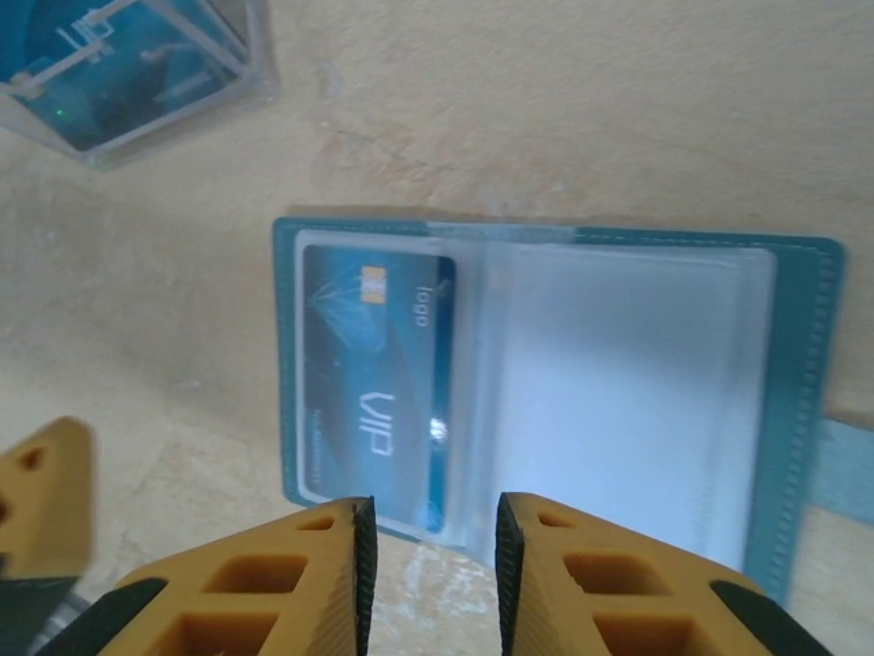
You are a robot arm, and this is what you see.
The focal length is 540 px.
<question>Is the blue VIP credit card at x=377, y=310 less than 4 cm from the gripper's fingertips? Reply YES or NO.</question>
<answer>NO</answer>
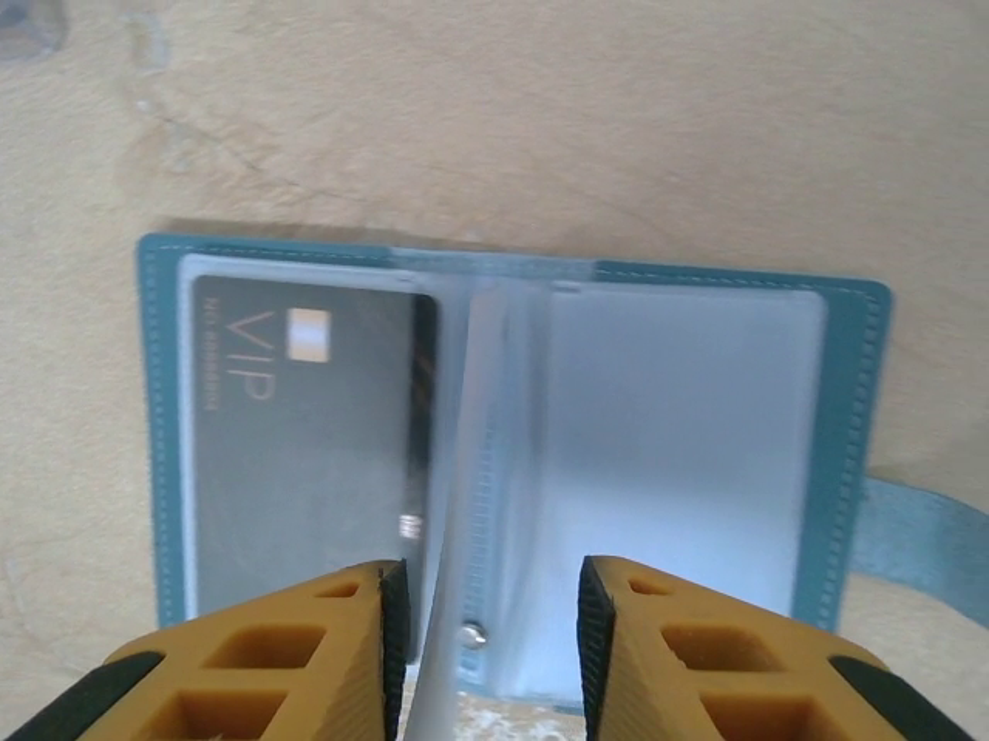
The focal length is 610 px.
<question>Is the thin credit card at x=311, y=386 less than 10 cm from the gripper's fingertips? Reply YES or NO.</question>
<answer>YES</answer>
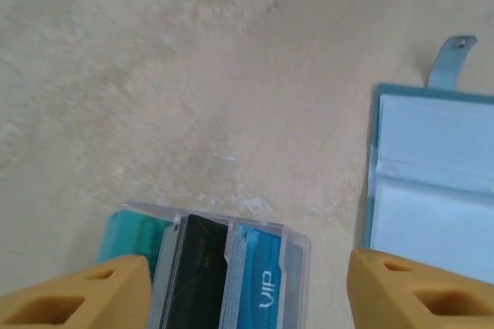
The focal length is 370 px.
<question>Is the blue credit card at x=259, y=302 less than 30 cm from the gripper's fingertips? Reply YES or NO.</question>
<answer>YES</answer>
